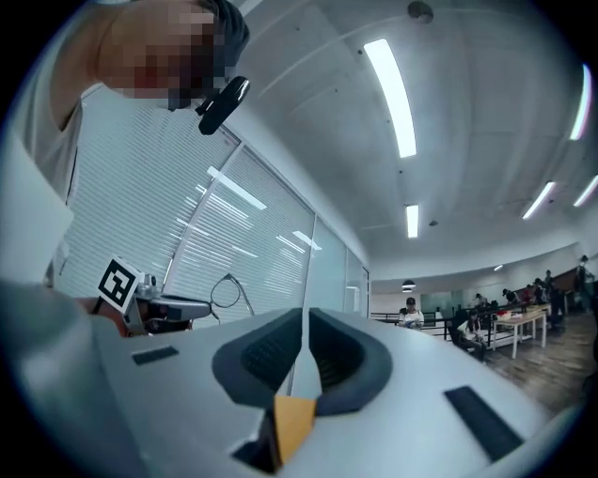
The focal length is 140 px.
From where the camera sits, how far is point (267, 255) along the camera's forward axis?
41.61 inches

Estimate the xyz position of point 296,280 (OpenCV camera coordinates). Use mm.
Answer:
(-23, 382, 1275)

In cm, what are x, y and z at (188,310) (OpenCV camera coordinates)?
(-17.7, 11.4, 18.1)

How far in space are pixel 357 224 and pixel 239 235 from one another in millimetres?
3168

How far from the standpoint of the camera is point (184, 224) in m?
0.641

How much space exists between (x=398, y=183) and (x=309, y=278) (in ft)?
8.654

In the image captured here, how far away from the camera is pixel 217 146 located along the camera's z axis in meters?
0.822

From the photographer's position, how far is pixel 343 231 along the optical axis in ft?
8.104

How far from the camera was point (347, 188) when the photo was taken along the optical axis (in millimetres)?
2839

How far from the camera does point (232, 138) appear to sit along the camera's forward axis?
0.920 metres

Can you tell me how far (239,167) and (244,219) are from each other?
40.3cm

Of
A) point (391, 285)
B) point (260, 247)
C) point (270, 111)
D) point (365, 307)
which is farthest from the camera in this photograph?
point (391, 285)

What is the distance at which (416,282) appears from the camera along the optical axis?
13.442 feet

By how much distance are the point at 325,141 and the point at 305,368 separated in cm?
307.3

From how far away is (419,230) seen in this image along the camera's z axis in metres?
3.322

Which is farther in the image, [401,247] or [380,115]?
[401,247]

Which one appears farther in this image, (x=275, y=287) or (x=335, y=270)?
(x=335, y=270)

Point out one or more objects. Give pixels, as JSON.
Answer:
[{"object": "glasses", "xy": [227, 292]}]
